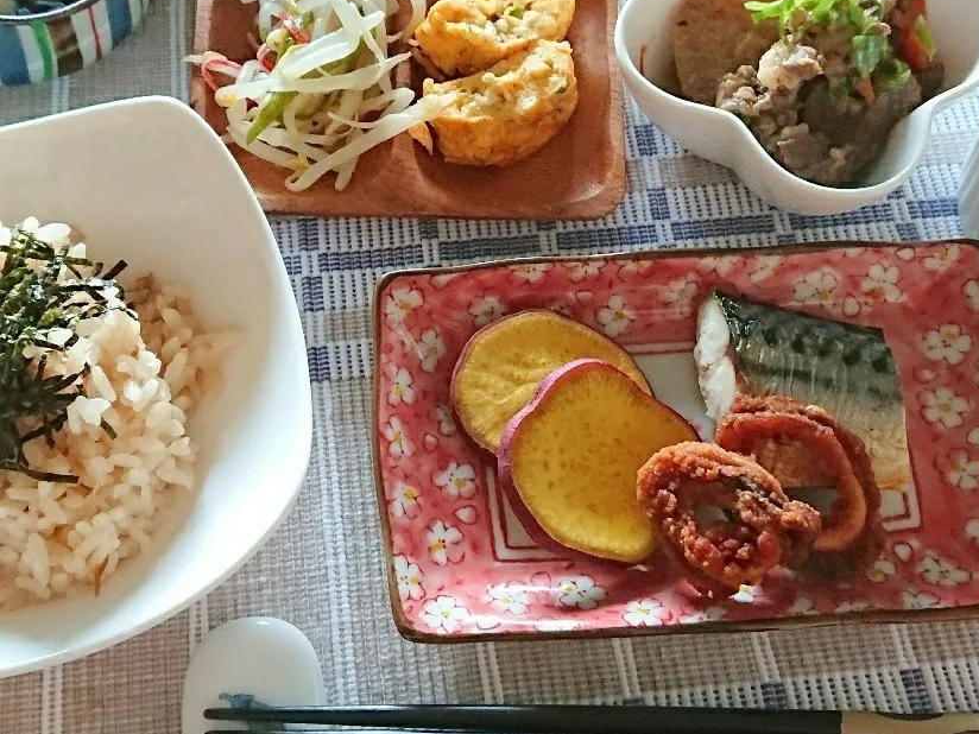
1. If I drew a straight line from the wooden serving tray near (408, 163) to the pink floral rectangular plate near (652, 307), how long would it be?
Options: 3.7 in | 1.4 in | 2.3 in
3.7 in
